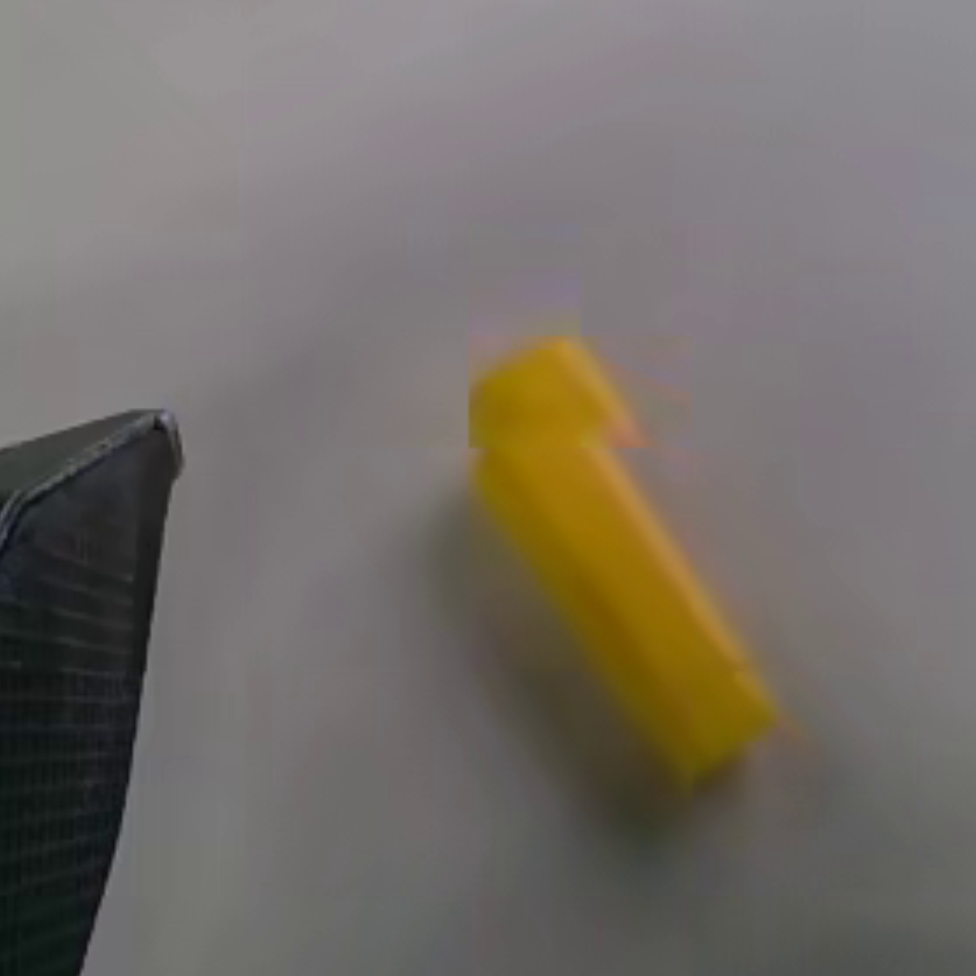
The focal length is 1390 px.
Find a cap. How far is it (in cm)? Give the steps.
Location: (620, 564)
Edge pixels: (501, 357), (713, 775)
Span in the image = sqrt((713 - 501)^2 + (775 - 357)^2) = 469 px
Actual span ≈ 3.8 cm
Depth = focal length * actual span / span in the image = 1390 * 3.8 / 469 = 11.3 cm
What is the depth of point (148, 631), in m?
0.098
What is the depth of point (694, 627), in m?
0.107
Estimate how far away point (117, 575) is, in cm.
8.7
